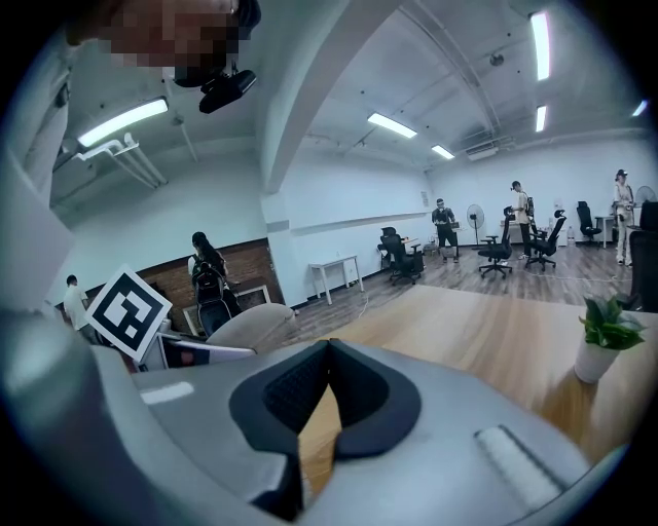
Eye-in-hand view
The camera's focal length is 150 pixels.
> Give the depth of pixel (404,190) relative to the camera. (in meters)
~4.27 meters
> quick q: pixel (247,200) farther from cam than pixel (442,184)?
no
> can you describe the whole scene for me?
a grey gripper with dark jaws is held over a light wooden table, with a small green plant near the right side. behind it is a large room with white walls, a wood-look floor, black office chairs and a few people standing around. someone is leaning in close at the top left, with their face blurred out.
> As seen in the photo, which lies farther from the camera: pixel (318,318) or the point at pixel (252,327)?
pixel (318,318)
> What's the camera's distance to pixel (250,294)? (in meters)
~2.53 meters
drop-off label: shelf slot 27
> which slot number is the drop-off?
it's slot 27.
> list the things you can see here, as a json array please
["gripper", "wooden table", "potted plant", "black and white square marker", "office chairs", "standing fan", "white table", "people", "ceiling lights"]
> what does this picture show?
a fisheye view from a gripper over a wooden table, with several people and office chairs spread around a big white-walled room.
